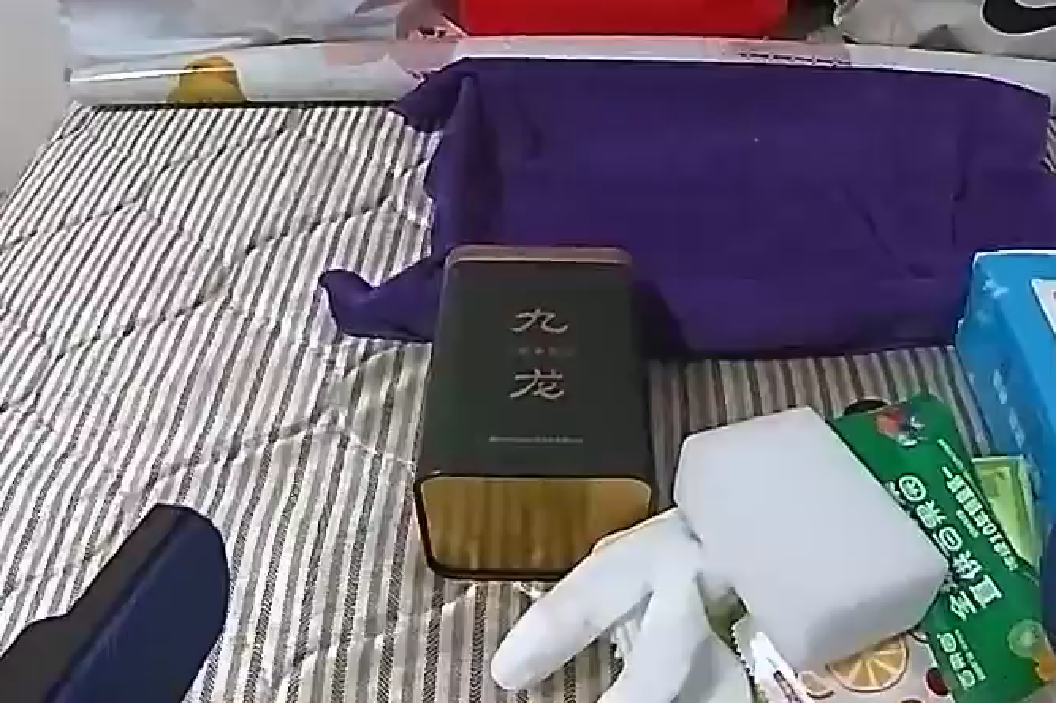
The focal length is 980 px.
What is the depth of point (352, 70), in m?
0.577
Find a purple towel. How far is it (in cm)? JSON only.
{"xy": [749, 200], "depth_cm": 52.3}
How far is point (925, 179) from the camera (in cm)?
54.1
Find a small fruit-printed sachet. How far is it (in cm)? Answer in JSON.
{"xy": [868, 699], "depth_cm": 27.4}
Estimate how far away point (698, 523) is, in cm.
29.3
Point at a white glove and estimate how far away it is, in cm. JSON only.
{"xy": [653, 651], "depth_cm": 27.7}
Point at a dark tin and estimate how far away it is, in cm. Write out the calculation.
Pixel: (535, 414)
Endpoints: (421, 416), (651, 416)
Apparent size = 651 - 421 = 230 px
Actual size ~ 7.8 cm
Distance = focal length * actual size / apparent size = 980 * 7.8 / 230 = 33.2 cm
